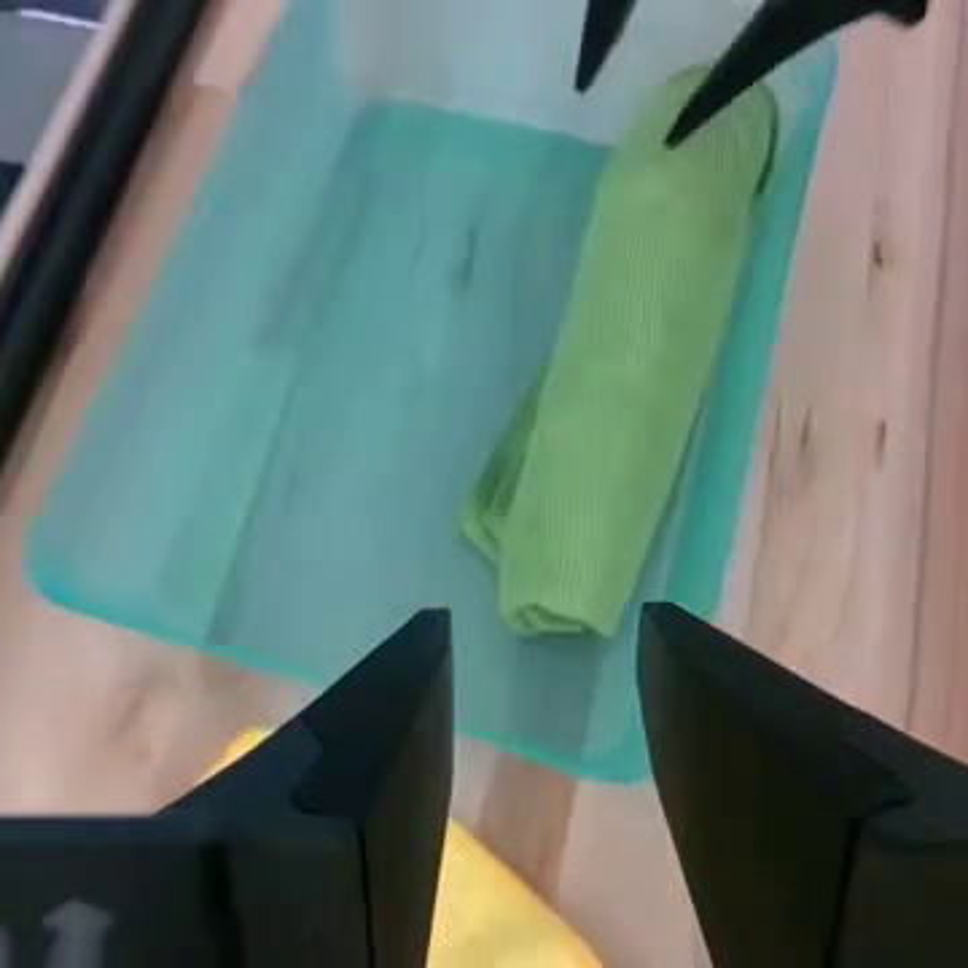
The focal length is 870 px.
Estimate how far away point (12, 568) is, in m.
0.30
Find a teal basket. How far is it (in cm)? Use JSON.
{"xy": [264, 461], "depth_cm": 31.3}
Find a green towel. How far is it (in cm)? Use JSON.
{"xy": [627, 404], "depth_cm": 26.3}
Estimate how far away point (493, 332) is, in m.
0.33
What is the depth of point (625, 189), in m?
0.30
